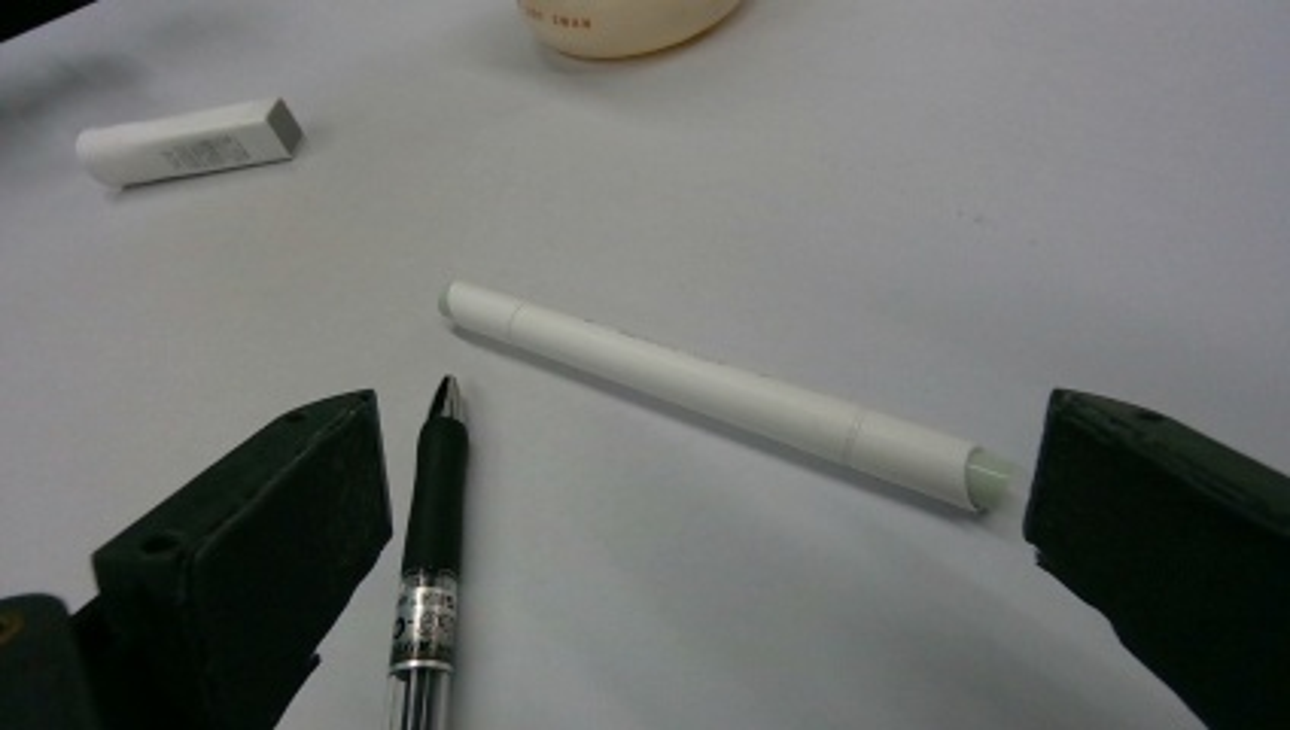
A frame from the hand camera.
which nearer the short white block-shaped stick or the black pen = black pen
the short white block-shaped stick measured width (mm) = 25
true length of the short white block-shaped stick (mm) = 91
